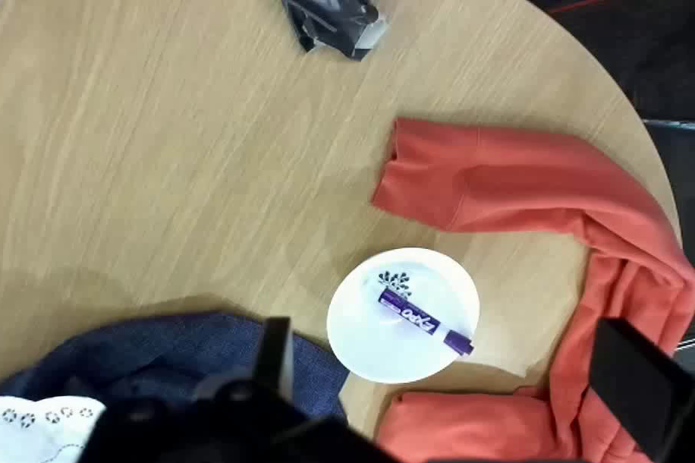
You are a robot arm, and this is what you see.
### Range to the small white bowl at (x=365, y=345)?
approximately 57.6 centimetres

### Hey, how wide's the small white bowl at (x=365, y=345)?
approximately 15.2 centimetres

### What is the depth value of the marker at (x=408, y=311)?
approximately 55.7 centimetres

